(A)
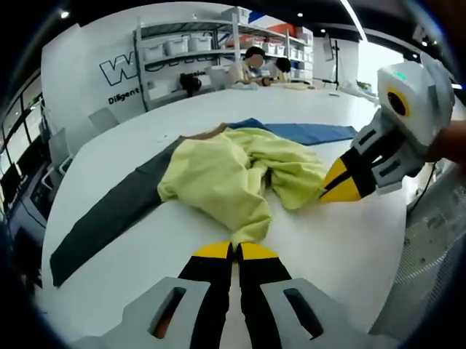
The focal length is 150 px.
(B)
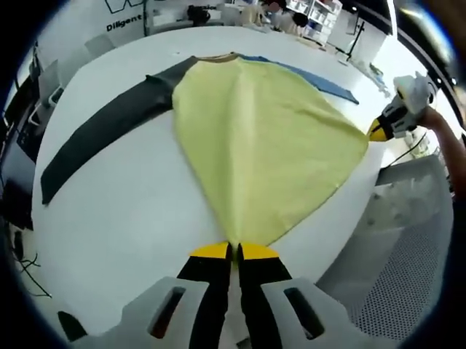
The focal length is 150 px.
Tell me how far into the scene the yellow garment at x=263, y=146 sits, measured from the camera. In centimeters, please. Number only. 19.1
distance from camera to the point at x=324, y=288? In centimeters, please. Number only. 12.2
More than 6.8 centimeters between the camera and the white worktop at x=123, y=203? Yes.
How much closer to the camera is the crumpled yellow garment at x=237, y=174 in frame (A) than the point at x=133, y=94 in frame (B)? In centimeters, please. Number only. 5.9
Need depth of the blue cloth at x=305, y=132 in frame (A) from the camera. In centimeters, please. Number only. 37.0
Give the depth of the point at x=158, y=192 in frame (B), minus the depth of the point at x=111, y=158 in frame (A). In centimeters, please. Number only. -21.0
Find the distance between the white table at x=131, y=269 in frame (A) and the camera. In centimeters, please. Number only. 12.7
